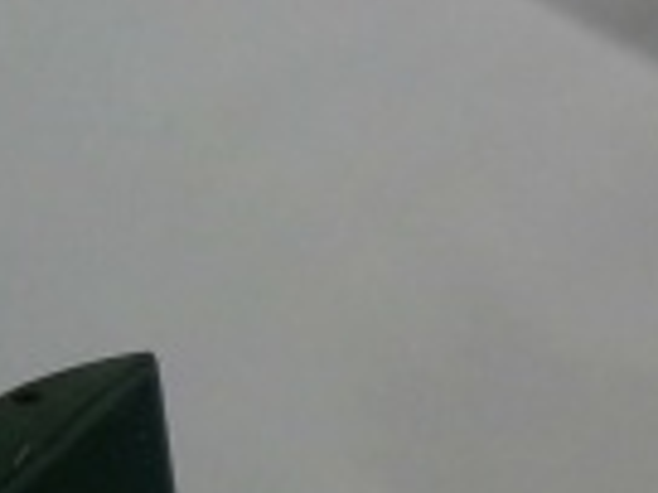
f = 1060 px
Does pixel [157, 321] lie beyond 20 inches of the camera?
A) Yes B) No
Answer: B)
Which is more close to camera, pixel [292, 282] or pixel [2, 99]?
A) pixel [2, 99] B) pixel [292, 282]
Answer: B)
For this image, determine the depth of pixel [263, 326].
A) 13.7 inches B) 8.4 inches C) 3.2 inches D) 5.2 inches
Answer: B)
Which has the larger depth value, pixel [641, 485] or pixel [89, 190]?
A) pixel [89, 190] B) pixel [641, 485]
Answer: A)
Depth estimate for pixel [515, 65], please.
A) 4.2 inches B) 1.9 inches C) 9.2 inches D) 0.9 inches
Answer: C)
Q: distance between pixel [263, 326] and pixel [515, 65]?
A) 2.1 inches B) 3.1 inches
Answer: B)
